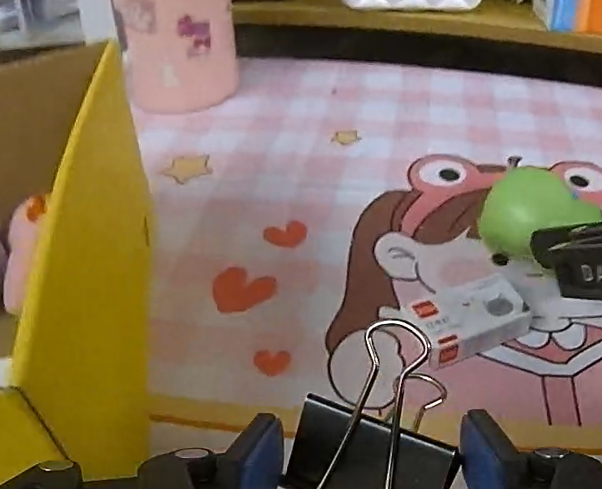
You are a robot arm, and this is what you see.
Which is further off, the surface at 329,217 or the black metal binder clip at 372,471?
That's the surface at 329,217.
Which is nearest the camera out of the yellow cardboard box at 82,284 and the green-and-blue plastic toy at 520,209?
The yellow cardboard box is nearer.
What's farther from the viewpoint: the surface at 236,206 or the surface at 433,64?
The more distant is the surface at 433,64.
